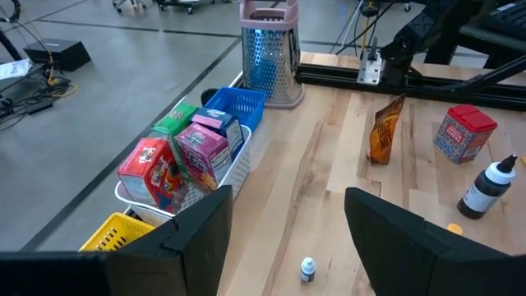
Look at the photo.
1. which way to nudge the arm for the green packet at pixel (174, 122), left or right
left
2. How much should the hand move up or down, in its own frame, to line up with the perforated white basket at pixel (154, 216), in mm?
154 millimeters down
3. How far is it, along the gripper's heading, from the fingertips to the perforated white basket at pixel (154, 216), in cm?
21.3 centimeters
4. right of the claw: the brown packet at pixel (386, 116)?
yep
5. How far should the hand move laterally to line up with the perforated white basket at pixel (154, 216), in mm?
163 millimeters to the left
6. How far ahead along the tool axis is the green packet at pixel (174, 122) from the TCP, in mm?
305 millimeters
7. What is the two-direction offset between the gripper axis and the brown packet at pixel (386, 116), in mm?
186 millimeters to the right / 40 millimeters down
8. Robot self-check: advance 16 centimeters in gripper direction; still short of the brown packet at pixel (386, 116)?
yep
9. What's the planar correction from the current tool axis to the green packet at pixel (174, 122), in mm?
152 millimeters to the left / 45 millimeters down
